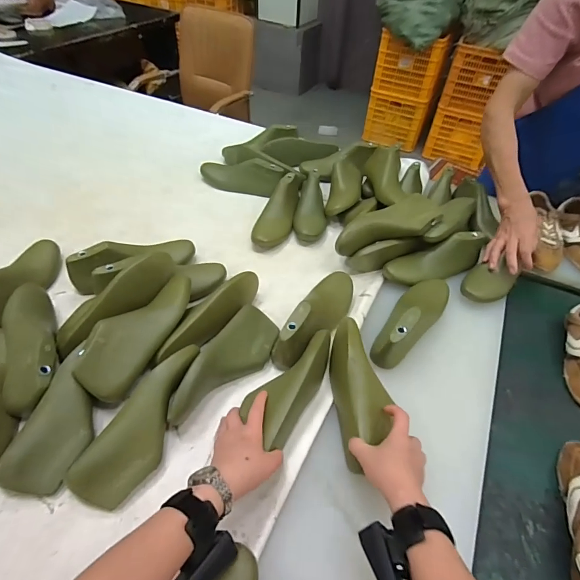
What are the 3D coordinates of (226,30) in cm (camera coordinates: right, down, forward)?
(-30.8, -126.2, 180.0)

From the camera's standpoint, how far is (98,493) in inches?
18.30

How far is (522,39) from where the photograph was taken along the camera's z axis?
0.75 m

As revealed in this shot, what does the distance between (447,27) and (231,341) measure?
8.439 feet

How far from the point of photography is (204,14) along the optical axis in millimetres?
1817

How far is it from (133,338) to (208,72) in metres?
1.83

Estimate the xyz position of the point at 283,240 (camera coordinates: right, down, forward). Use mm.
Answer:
(-14, -113, 841)

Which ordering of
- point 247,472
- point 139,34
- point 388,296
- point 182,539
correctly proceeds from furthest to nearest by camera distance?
1. point 139,34
2. point 388,296
3. point 247,472
4. point 182,539

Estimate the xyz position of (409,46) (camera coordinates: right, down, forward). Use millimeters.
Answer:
(741, -1505, 2291)

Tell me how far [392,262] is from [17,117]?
1312mm

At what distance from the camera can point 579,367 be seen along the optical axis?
0.67 m

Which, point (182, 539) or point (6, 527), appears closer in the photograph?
point (182, 539)

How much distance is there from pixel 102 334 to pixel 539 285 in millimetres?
914

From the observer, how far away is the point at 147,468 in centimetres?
49.5

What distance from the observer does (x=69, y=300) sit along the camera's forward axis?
71.2cm

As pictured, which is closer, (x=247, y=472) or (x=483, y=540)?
(x=247, y=472)

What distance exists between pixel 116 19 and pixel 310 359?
249.6 cm

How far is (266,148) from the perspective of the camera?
3.214ft

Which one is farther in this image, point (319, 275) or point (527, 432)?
point (319, 275)

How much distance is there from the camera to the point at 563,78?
0.76 metres

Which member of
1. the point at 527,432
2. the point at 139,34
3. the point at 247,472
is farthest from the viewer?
the point at 139,34

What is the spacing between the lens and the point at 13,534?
45.0cm

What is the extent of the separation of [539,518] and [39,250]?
3.172ft
